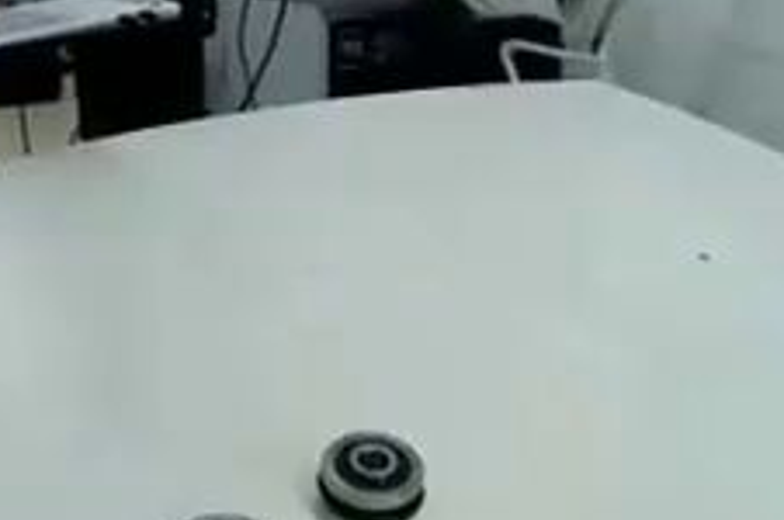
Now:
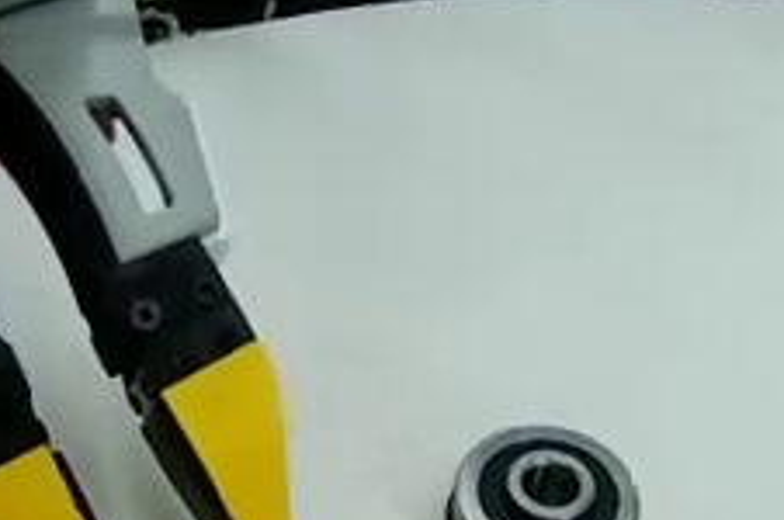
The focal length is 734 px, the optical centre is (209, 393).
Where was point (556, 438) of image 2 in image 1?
[377, 438]
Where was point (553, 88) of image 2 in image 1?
[350, 198]
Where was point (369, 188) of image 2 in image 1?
[226, 289]
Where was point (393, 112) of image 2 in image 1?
[232, 225]
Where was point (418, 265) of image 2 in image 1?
[270, 343]
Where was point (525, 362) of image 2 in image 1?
[347, 400]
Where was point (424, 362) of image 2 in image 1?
[286, 404]
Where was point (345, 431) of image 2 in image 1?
[246, 447]
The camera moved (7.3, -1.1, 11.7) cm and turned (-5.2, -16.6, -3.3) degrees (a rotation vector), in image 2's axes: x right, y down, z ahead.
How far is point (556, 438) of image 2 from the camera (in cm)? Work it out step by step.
In image 1: (377, 438)
Lens distortion: too large to triangulate
Depth by eye ≈ 15.3 cm
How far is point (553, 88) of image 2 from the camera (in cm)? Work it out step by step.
In image 1: (350, 198)
Lens distortion: too large to triangulate
Depth by eye ≈ 37.5 cm
